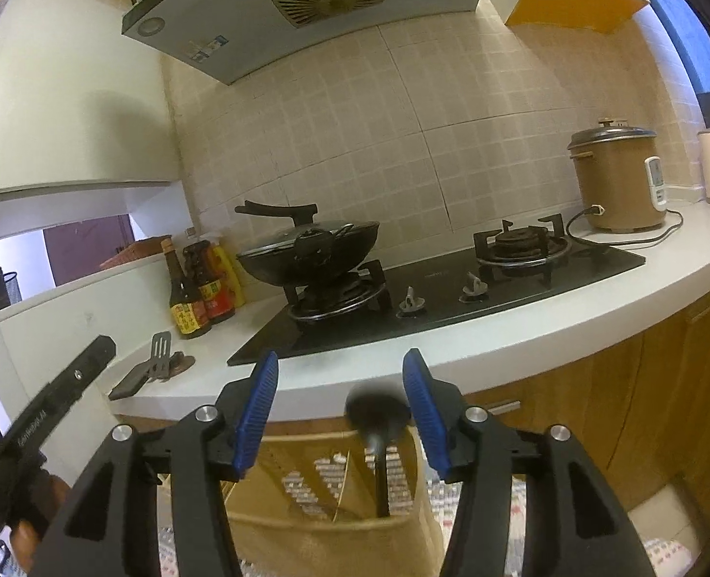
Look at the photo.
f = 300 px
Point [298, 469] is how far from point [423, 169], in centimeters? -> approx. 79.8 cm
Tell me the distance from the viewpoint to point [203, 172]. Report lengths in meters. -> approx. 0.878 m
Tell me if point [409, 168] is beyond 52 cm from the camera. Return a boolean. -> true
